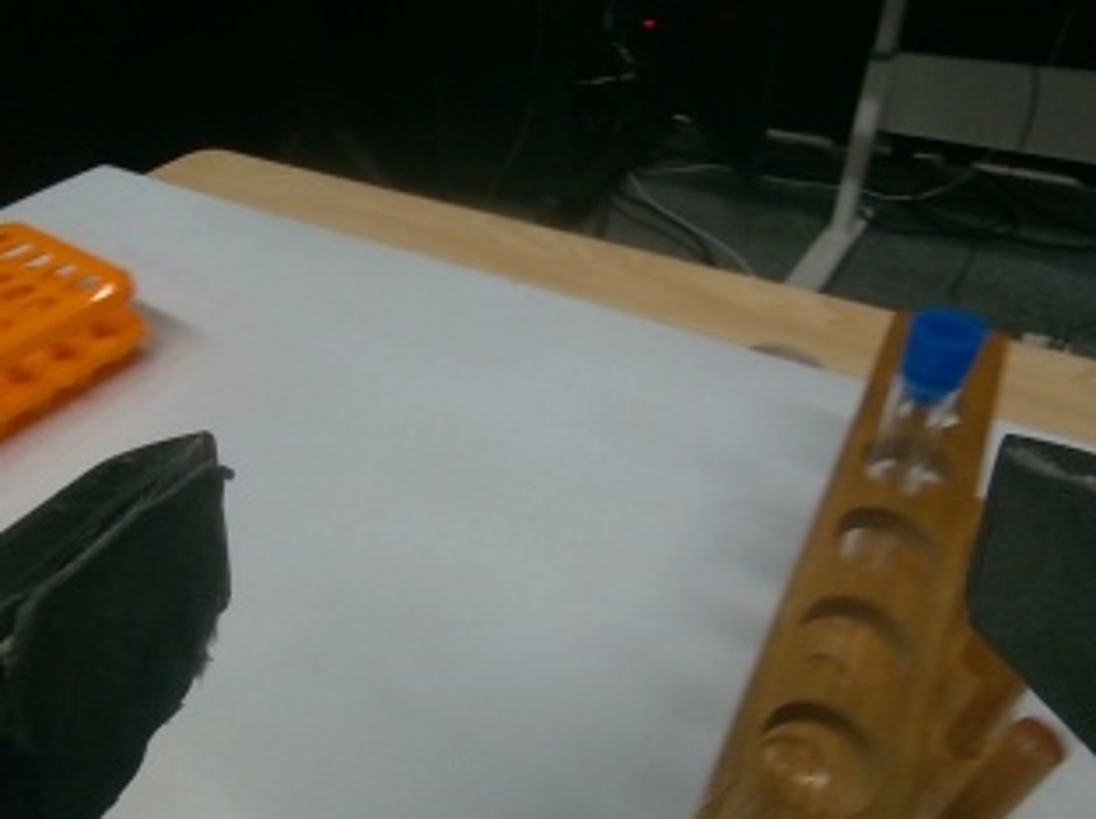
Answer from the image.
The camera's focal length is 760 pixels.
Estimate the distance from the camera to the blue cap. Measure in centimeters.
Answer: 17.8
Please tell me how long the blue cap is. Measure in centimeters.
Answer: 2.2
